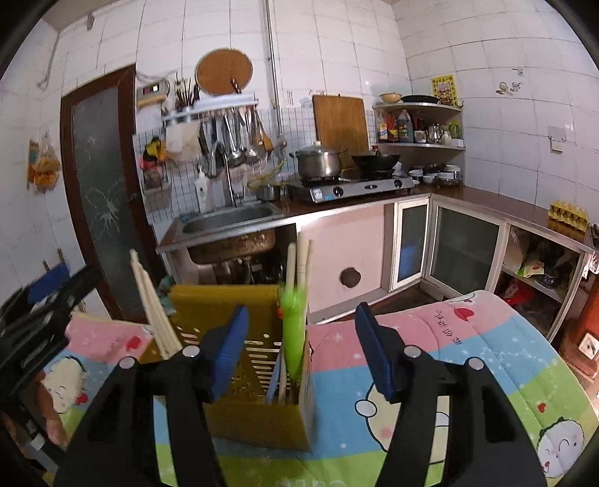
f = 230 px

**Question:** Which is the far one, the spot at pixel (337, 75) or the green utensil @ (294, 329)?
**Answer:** spot at pixel (337, 75)

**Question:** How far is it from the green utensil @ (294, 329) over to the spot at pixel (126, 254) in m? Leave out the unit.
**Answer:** 1.64

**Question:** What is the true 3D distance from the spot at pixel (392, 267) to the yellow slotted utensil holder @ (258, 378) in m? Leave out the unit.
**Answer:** 1.29

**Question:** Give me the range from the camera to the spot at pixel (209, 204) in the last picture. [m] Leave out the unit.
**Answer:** 1.32

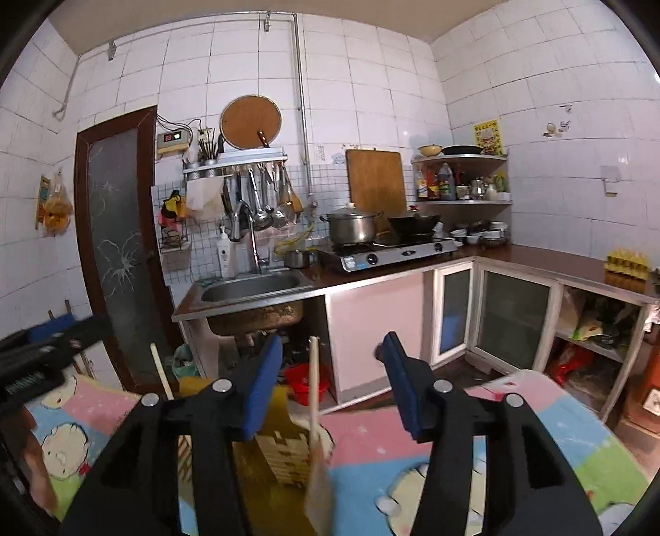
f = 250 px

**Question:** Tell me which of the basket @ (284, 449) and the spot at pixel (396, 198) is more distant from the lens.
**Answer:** spot at pixel (396, 198)

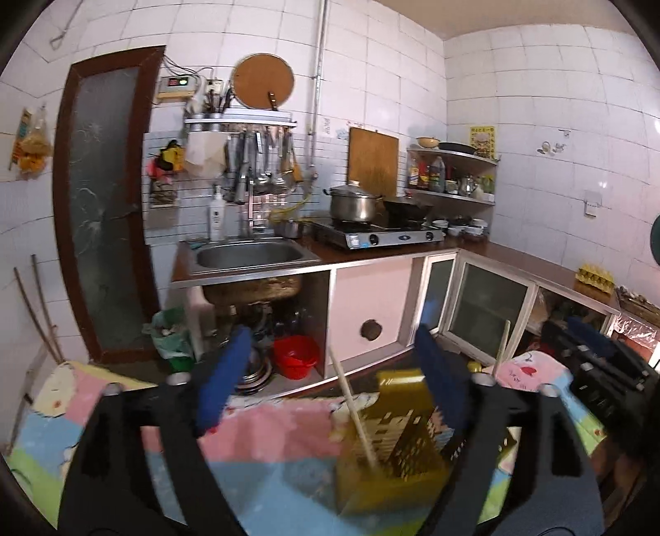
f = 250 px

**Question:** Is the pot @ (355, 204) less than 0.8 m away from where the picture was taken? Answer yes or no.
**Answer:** no

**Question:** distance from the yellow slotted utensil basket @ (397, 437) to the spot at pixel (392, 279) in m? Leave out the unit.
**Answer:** 1.13

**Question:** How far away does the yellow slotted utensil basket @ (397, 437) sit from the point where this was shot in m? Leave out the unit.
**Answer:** 0.21

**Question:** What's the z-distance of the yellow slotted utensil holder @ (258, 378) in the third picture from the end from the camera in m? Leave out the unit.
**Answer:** 0.22

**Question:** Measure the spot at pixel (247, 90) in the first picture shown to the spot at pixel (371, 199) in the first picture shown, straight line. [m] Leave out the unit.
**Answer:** 1.03

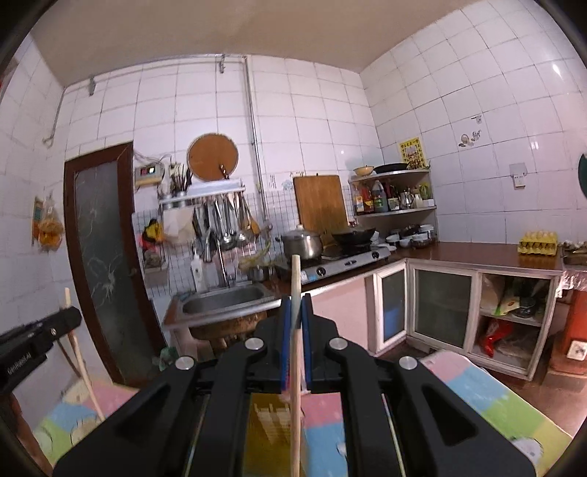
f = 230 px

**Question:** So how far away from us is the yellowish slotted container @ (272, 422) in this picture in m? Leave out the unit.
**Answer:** 0.25

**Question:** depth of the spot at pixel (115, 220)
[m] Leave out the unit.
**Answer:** 1.21

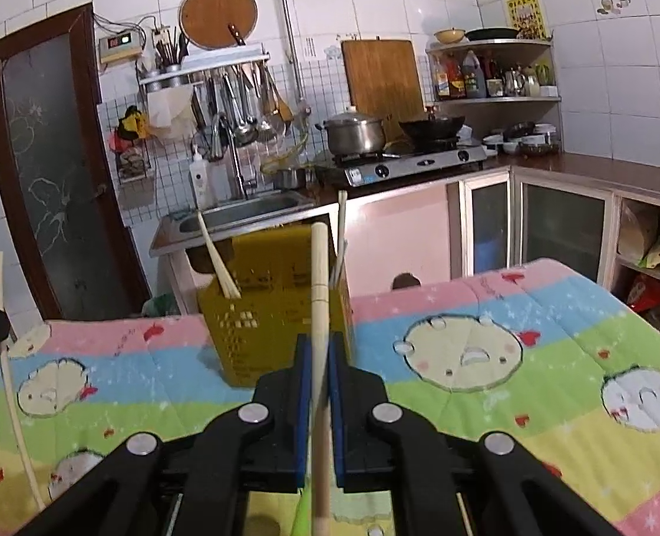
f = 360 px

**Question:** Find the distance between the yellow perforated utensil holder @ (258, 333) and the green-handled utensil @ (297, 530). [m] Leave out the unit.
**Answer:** 0.21

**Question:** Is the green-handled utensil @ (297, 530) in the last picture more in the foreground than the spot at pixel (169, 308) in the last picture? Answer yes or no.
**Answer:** yes

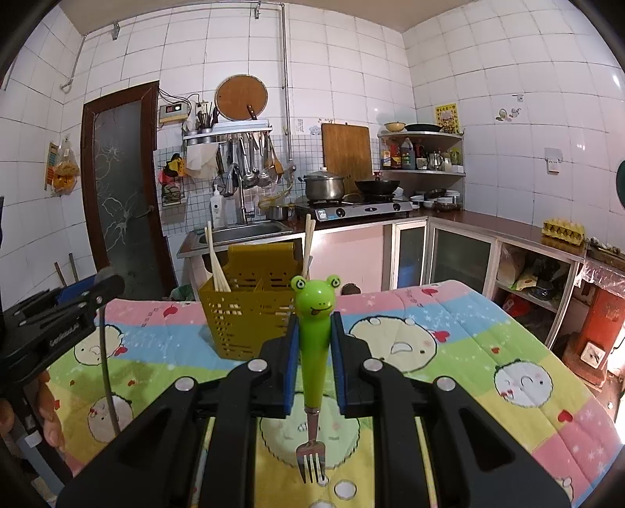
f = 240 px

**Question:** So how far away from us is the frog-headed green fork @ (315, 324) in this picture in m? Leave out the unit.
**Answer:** 0.11

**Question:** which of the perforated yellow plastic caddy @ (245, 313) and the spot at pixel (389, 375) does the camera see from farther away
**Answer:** perforated yellow plastic caddy @ (245, 313)

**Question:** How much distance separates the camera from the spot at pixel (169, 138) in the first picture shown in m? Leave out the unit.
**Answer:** 1.01

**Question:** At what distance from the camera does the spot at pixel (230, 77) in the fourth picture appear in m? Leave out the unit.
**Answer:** 1.49

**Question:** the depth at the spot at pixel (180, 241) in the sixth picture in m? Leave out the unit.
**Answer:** 1.48

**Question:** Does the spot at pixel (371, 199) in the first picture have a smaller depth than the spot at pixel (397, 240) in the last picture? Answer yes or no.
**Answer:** yes

